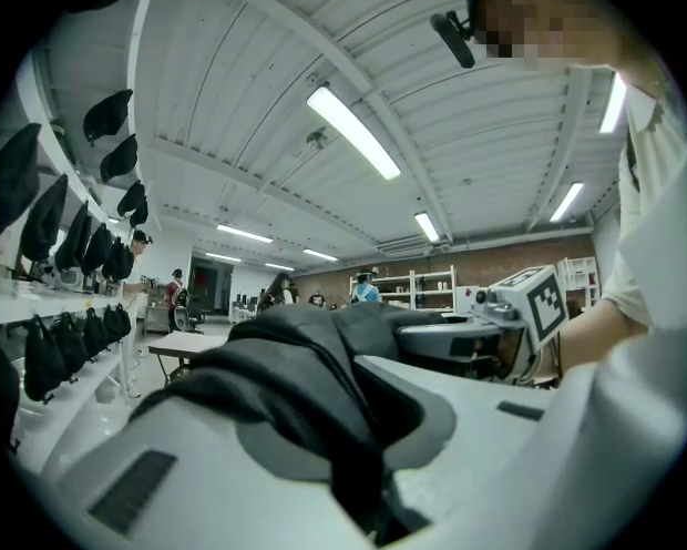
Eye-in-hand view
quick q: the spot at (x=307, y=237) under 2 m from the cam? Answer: Nope
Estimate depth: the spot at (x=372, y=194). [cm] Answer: 259.3 cm
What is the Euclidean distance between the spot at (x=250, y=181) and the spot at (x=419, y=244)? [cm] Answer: 386.5 cm
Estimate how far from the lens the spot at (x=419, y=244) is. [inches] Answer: 158.0 in
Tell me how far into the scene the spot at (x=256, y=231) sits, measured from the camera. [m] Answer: 3.951 m
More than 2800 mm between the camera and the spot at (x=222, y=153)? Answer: Nope
